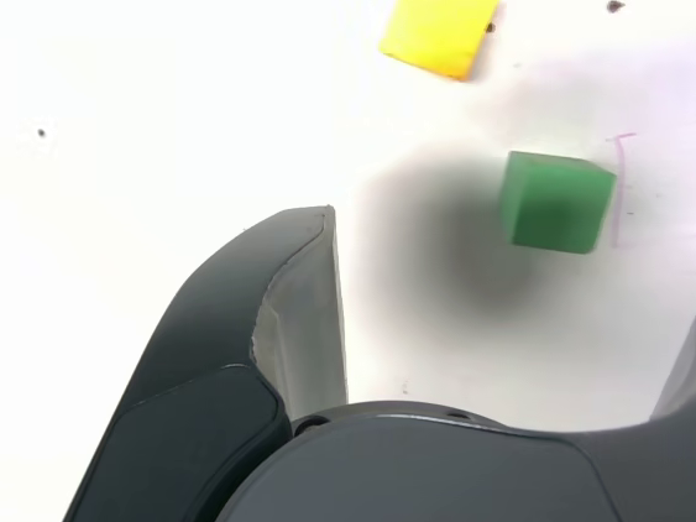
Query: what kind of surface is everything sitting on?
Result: it's a bright white surface with a few small dark specks and marks on it.
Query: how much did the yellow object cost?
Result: can't tell that from a photo.
Query: Can you tell how far the green cube at <556, 202> is from the camera? Answer in a sentence.
Result: The green cube at <556, 202> appears at a camera distance of 230 millimetres.
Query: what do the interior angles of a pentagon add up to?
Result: the interior angles of a pentagon add up to 540 degrees.
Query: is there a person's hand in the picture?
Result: no, there's no hand in view.
Query: Could you estimate how far the spot at pixel <146, 332> is from the camera? Answer in a sentence.
Result: Looking through the camera, the spot at pixel <146, 332> is about 328 millimetres away.
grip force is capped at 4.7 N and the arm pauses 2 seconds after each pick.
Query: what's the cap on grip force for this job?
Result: the grip force is capped at 4.7 N.
Query: Of the spot at pixel <46, 157> and the yellow cube at <439, 17>, which sits deeper in the scene? Answer in a sentence.
Result: Of the spot at pixel <46, 157> and the yellow cube at <439, 17>, the camera is farther from the spot at pixel <46, 157>.
Query: Between the green cube at <556, 202> and the spot at pixel <146, 332>, how far is it? Answer in a sentence.
Result: The segment joining the spot at pixel <146, 332> and the green cube at <556, 202> has a length of 268 millimetres.
